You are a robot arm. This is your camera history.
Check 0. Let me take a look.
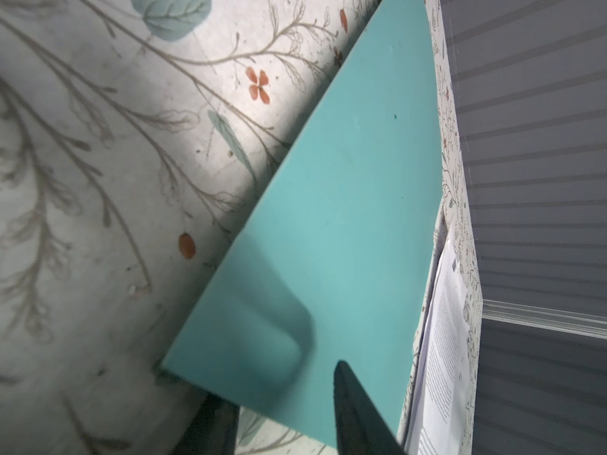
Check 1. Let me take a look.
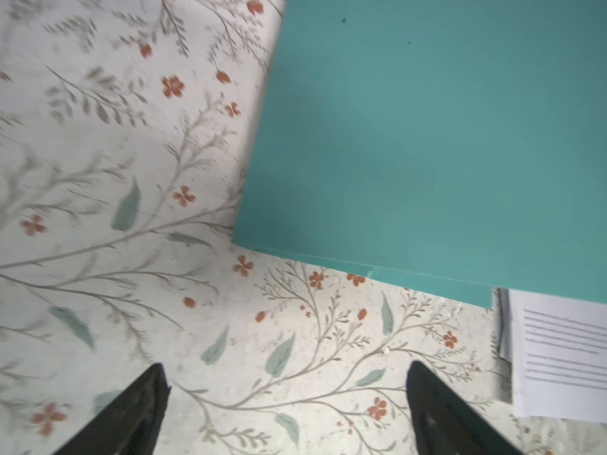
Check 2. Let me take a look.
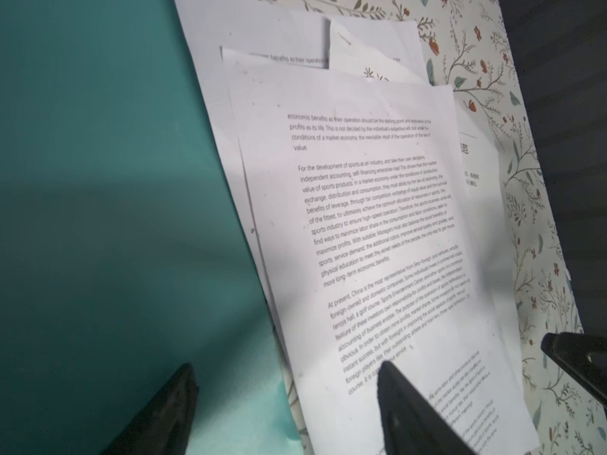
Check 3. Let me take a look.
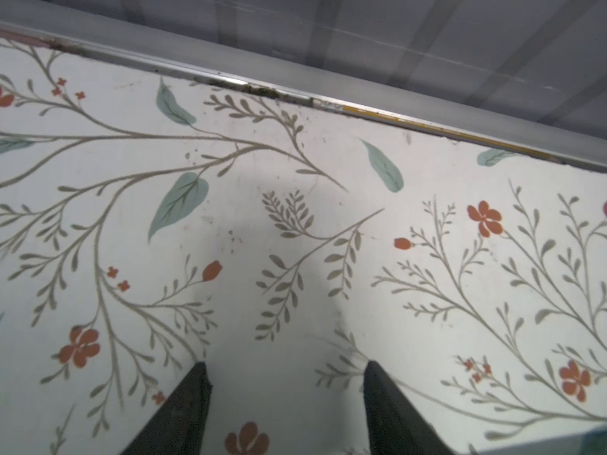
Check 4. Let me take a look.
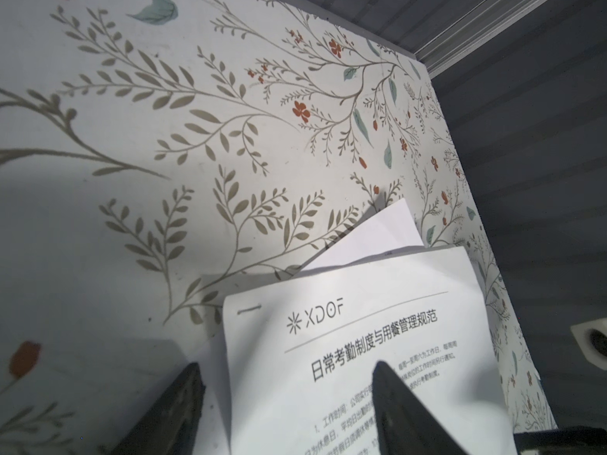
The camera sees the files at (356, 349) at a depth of 155 millimetres.
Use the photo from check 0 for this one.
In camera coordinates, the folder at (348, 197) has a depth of 144 millimetres.
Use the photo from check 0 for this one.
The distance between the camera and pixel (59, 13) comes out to 58 millimetres.
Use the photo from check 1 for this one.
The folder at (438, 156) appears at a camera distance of 183 millimetres.
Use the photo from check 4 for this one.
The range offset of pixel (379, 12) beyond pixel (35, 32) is 235 millimetres.
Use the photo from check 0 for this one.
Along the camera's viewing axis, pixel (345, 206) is 141 millimetres out.
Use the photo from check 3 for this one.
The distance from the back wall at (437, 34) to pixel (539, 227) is 113 millimetres.
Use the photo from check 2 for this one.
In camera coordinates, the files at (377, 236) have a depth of 174 millimetres.
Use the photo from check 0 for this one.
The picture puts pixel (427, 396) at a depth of 305 millimetres.
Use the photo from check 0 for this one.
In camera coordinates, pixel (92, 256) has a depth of 63 millimetres.
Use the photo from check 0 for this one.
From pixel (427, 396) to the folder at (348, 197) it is 276 millimetres.
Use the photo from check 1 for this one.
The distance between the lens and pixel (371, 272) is 220 millimetres.
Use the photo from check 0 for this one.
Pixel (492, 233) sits 658 millimetres from the camera.
